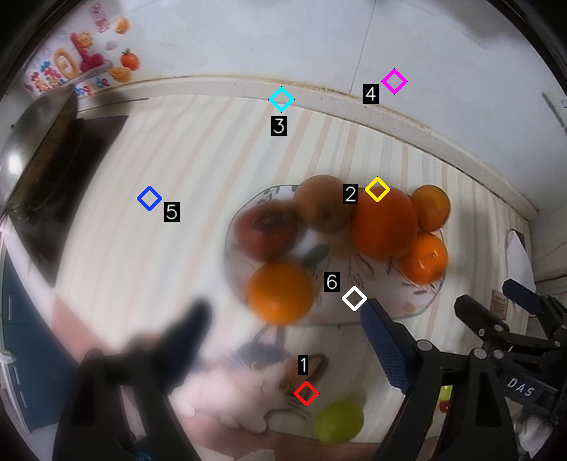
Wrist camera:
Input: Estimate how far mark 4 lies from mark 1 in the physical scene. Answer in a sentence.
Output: Mark 1 and mark 4 are 43 cm apart.
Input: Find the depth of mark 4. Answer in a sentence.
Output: The z-distance from the camera to mark 4 is 22 cm.
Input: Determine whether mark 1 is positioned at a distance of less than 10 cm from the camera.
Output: No.
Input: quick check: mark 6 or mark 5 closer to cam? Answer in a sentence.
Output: Looking at mark 6 and mark 5, the camera sits closer to mark 6.
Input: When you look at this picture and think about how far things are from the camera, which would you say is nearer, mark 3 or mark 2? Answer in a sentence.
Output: From the camera's viewpoint, the closer of mark 3 and mark 2 is mark 2.
